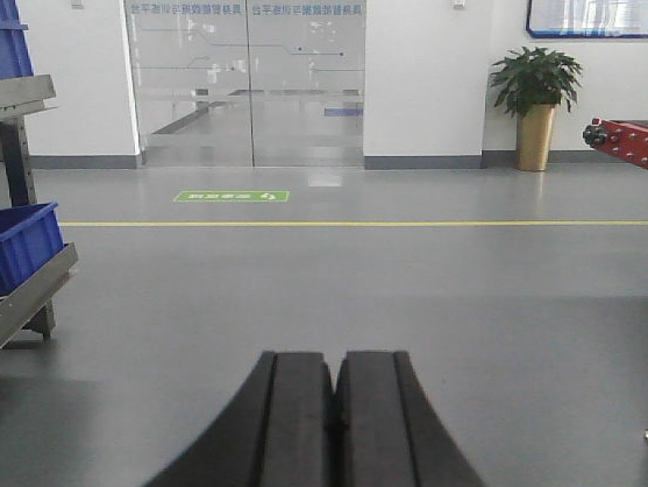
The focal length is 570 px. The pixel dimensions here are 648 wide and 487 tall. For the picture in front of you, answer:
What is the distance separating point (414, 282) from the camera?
2462mm

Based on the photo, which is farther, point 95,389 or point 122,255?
point 122,255

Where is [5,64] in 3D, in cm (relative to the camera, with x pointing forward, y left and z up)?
(153.9, 84.9, 47.7)

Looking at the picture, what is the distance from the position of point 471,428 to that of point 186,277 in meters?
1.408

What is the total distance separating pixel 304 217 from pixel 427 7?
1.982m

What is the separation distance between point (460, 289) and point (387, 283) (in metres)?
0.296

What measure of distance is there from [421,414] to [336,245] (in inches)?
109.91

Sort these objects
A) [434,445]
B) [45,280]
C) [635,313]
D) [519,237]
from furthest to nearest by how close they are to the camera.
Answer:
[519,237] > [635,313] > [45,280] > [434,445]

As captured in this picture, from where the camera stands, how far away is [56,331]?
2.065 m

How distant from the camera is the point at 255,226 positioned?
318.7cm

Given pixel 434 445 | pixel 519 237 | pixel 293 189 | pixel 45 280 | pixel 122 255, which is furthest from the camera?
pixel 293 189

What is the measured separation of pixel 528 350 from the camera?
6.406 ft

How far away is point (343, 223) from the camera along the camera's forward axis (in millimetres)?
3228

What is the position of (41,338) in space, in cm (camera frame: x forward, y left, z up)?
(201.5, 97.2, -32.5)

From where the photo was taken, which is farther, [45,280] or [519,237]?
[519,237]

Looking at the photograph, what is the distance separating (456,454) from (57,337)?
7.145 feet

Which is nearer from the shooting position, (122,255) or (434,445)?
(434,445)

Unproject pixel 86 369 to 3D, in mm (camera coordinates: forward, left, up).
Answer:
(1838, 744, -395)

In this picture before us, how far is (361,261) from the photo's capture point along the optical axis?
8.799 ft

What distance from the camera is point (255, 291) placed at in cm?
237.3

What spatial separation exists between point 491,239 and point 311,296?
1146mm

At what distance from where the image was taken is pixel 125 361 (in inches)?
74.15

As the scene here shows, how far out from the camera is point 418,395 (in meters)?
0.114
